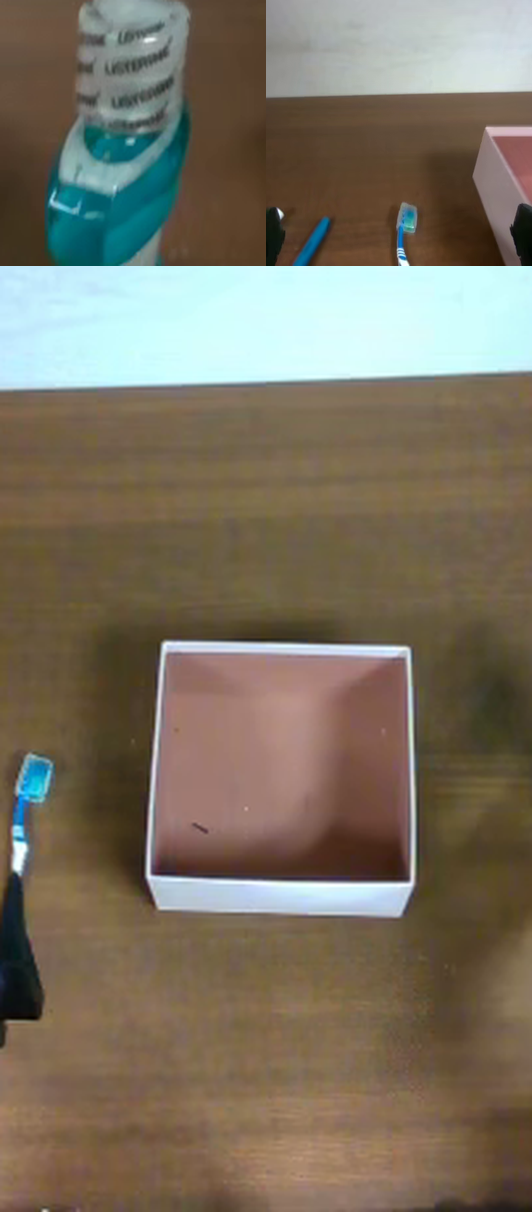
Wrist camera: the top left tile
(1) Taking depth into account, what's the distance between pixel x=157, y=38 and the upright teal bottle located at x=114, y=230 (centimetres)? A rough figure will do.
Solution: 6 cm
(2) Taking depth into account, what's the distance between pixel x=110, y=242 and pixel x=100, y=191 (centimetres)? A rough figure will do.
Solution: 2 cm
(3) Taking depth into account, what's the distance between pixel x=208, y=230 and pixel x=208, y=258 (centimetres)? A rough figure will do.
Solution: 2 cm
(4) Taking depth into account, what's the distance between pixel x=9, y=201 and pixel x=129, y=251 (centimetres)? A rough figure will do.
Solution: 17 cm
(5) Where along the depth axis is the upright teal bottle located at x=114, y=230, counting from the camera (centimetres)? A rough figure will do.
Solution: 17 cm
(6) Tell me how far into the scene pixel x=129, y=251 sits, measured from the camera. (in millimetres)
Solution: 182 mm
